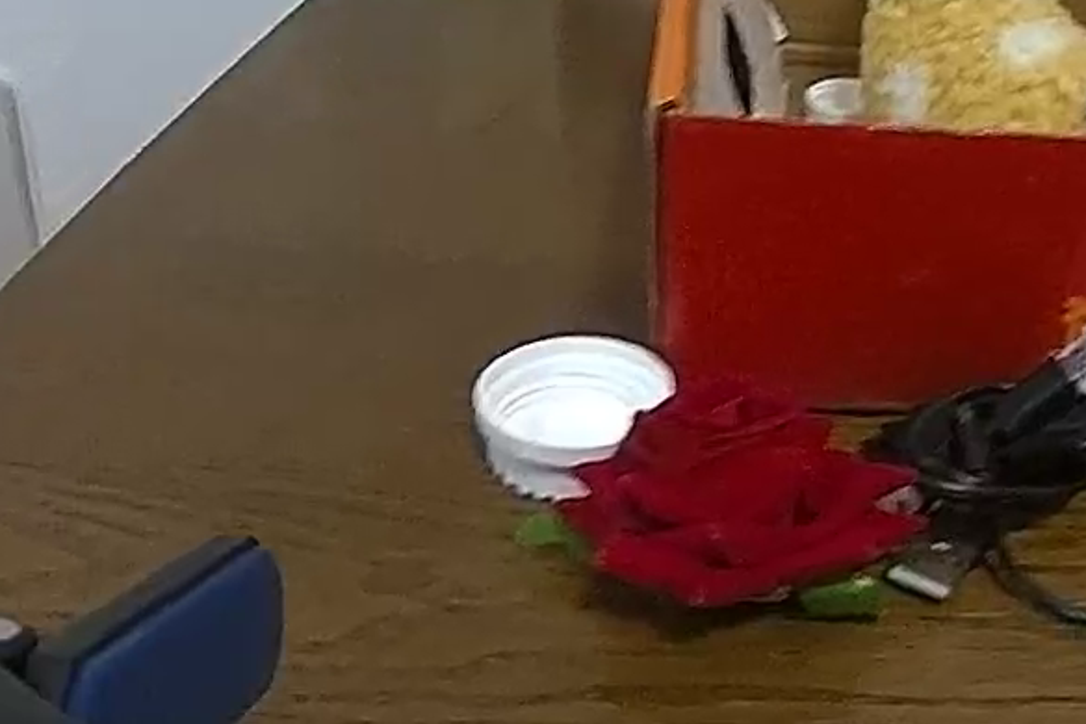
Input: Would nudging the camera leftward bring the red cardboard box seen at (x=832, y=262) closer to the middle of the view?
Output: No
Input: Seen from the camera, which direction should I sweep my arm to get from the plush alpaca over to the red artificial rose seen at (x=730, y=498): left or right?
Output: Left
Input: After turning the picture upside down, would the plush alpaca end up nearer the bottom edge than the red artificial rose seen at (x=730, y=498)?
Output: Yes
Input: From the camera's view, is it untrue that the red artificial rose seen at (x=730, y=498) is not to the left of the plush alpaca?
Output: Yes
Input: If a grasp were aimed at the exact centre of this view, on which side of the red cardboard box seen at (x=832, y=262) would the gripper close, right or left?
Output: Left
Input: With a dark bar growing down from the image's top, would the plush alpaca stay uncovered longer than the red artificial rose seen at (x=730, y=498)?
Output: No
